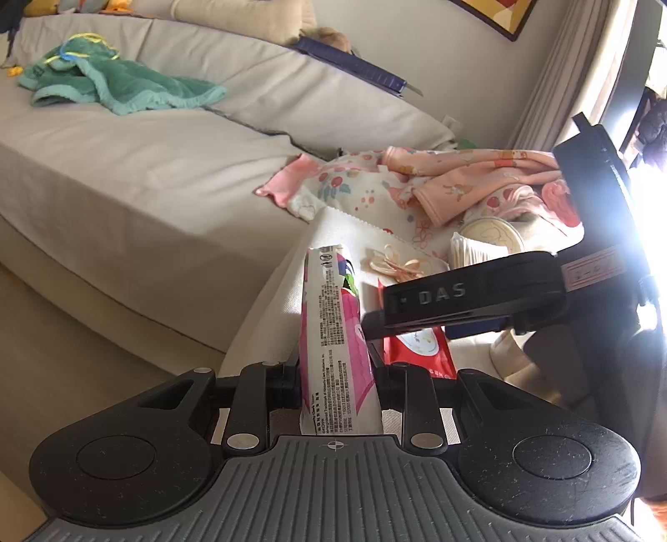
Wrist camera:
the depth at the spot at pixel (100, 457)? Answer: Around 1.7 in
how about the spot at pixel (278, 149), is it farther than 12 in from the camera
(yes/no) Answer: Yes
Is the spot at pixel (303, 89) more than 21 in from where the picture was taken? (yes/no) Answer: Yes
Is the spot at pixel (163, 353) or the spot at pixel (196, 239) the nearer one? Answer: The spot at pixel (196, 239)
What's the distance from my viewpoint to the spot at pixel (66, 264)? Answer: Around 16.0 in
Say the depth of the spot at pixel (534, 228). Answer: Around 13.8 in
